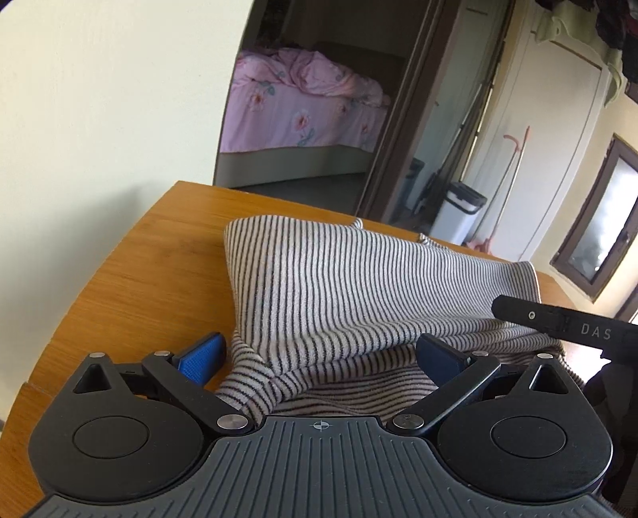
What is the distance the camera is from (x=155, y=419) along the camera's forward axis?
57 millimetres

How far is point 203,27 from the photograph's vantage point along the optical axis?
0.24 meters

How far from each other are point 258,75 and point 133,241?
1.09 m

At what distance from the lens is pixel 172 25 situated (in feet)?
0.70

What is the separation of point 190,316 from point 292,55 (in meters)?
1.41

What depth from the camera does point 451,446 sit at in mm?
52

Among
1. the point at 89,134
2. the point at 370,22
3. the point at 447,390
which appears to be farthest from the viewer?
the point at 370,22

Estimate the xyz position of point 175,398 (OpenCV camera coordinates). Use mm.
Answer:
(-38, 36, 69)

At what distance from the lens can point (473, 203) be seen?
1.30 m

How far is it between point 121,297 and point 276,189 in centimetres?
141.2

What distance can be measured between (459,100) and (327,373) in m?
1.88

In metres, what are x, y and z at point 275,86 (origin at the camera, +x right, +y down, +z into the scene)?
(-0.183, -0.754, 1.108)

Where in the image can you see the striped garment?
(359, 287)

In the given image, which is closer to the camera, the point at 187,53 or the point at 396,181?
the point at 187,53

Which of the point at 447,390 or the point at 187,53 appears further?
the point at 187,53

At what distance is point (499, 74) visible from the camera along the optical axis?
126.1 cm

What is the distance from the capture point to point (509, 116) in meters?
1.32

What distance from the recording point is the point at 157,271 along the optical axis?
202 millimetres
